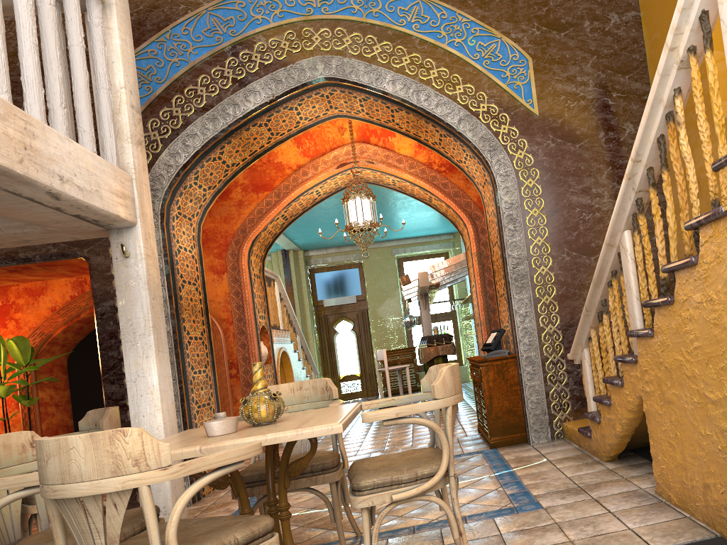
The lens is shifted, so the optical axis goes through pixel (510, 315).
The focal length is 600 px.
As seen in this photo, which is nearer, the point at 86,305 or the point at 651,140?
the point at 651,140

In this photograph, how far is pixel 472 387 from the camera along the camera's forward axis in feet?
52.0

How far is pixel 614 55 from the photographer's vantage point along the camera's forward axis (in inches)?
287

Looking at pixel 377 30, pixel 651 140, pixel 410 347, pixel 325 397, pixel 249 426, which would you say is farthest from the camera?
pixel 410 347

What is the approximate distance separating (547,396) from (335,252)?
12071 mm

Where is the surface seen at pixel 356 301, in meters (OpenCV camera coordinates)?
(-4.45, -0.40, 17.63)

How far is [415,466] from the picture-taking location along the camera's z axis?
127 inches

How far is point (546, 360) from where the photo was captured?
6.99m

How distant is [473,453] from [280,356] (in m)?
6.35

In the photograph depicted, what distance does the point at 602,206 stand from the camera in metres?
7.18

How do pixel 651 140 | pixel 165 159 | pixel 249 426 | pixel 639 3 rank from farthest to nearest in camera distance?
pixel 639 3, pixel 165 159, pixel 651 140, pixel 249 426

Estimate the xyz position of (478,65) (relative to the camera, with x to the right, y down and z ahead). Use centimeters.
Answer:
(-41, -290, 700)

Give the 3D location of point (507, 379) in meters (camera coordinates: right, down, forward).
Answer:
(-0.01, 0.73, 6.99)

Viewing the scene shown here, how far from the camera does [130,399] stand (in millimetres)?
4343

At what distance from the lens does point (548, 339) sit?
7.00m

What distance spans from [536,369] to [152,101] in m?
5.09

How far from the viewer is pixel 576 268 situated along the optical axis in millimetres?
7092

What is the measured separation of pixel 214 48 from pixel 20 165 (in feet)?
13.5

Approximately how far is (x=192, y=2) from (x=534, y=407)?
5.86m

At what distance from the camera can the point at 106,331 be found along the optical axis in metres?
6.29

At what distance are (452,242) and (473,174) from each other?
33.6 feet

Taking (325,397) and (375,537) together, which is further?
(325,397)

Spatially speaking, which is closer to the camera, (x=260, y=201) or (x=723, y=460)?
(x=723, y=460)
